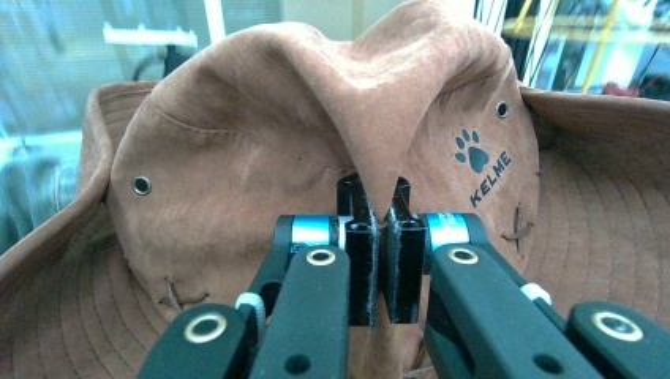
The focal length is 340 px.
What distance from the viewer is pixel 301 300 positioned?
0.061m

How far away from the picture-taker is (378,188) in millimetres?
102

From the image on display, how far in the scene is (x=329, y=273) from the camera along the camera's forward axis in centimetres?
6.8

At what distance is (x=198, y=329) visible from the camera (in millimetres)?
56

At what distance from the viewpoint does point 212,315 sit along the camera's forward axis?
5.8 centimetres
